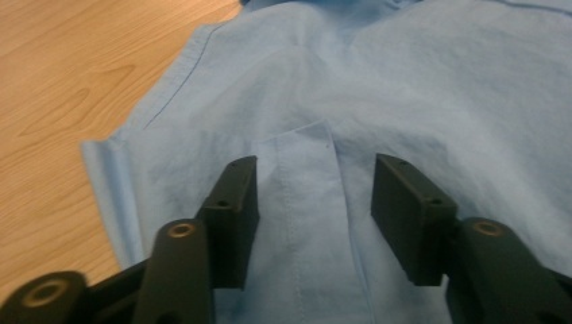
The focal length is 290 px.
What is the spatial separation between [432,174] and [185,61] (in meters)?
0.120

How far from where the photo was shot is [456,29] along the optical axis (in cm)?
12.0

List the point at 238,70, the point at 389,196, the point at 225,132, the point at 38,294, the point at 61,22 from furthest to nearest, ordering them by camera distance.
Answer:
the point at 61,22, the point at 238,70, the point at 225,132, the point at 389,196, the point at 38,294

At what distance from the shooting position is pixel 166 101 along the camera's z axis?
127mm

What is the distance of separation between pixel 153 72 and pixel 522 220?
0.166 m

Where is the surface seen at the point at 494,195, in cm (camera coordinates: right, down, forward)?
(6.4, 1.0, 8.8)

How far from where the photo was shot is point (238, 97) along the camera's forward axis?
11.5 cm

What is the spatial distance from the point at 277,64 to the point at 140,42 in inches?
3.62

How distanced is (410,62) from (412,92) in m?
0.017

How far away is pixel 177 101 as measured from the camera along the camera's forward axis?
12.6 centimetres

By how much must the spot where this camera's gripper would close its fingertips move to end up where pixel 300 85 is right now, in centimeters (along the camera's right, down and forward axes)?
(-0.5, -3.6, 0.2)

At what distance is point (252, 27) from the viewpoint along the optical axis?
0.140 meters

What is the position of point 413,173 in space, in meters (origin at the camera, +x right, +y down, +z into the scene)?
(0.036, 0.003, 0.081)

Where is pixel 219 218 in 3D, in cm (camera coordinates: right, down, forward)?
(-1.6, 1.3, 6.9)

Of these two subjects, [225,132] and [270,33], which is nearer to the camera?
[225,132]

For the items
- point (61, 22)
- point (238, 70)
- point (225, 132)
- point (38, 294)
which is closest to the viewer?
point (38, 294)

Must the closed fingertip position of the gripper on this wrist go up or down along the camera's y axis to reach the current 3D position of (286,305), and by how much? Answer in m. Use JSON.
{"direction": "down", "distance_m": 0.033}

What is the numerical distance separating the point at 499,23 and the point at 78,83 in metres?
0.199

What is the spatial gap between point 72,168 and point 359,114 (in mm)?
124

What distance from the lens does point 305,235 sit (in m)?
0.087

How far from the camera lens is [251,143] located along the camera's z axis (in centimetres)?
10.6

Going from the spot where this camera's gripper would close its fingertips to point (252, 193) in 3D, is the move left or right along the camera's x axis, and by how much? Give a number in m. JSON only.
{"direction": "left", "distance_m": 0.020}

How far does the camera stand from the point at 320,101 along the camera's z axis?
4.30 inches

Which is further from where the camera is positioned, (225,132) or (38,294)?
(225,132)

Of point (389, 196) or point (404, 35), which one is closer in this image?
point (389, 196)

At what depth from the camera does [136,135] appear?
109 millimetres

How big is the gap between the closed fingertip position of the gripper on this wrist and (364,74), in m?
0.048
